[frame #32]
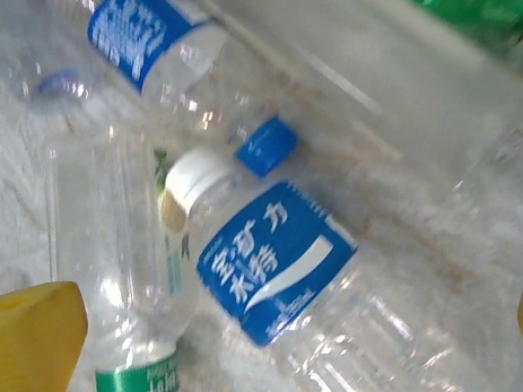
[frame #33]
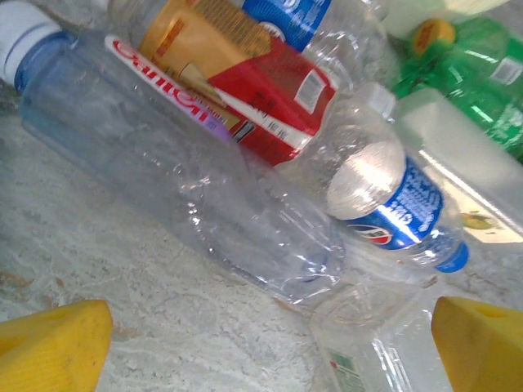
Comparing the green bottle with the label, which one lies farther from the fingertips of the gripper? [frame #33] green bottle
